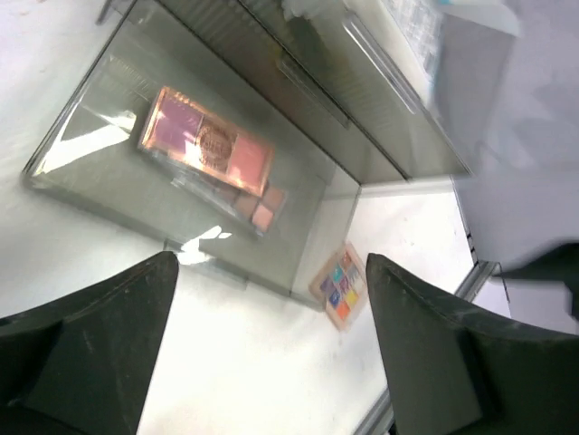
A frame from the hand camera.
Q1. Along the tool's pointing axis, how far past the tip is the multicolour palette at (338, 285) in cm? Roughly is fine.
A1. 11

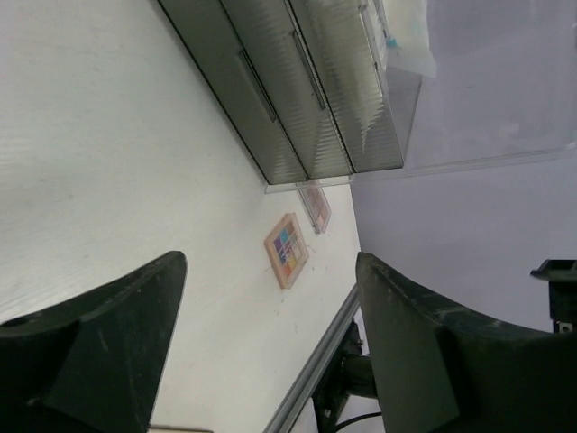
Q2. Along the tool's pointing axis, how far past the tip is the square glitter palette at (285, 245) in cm? Roughly is fine.
A2. 18

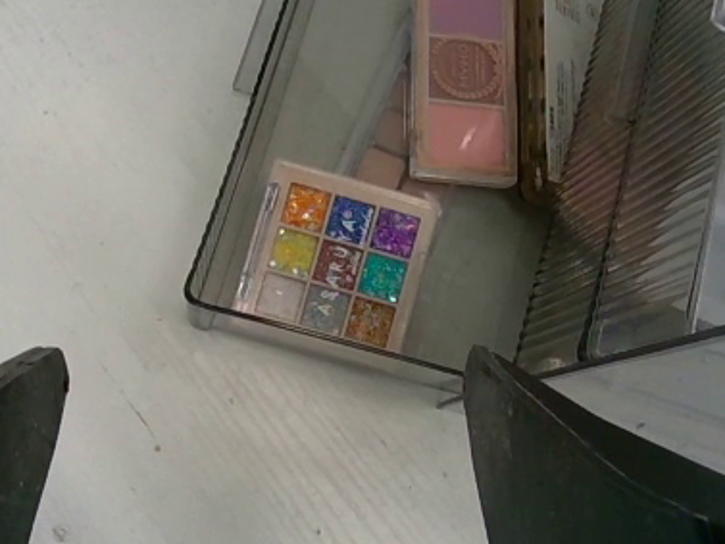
Q3. Along the tool's pointing axis, how far past the tip is the small multicolour eyeshadow palette at (339, 245) in cm? Roughly is fine.
A3. 13

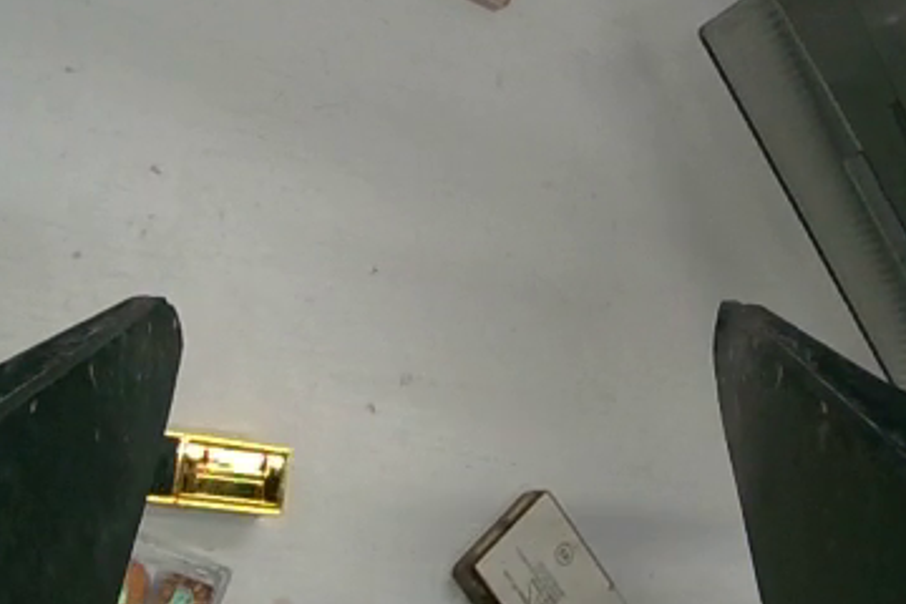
Q4. Along the tool's pointing axis, how far past the tip is the square glitter palette at (169, 602) in cm? Roughly is fine.
A4. 2

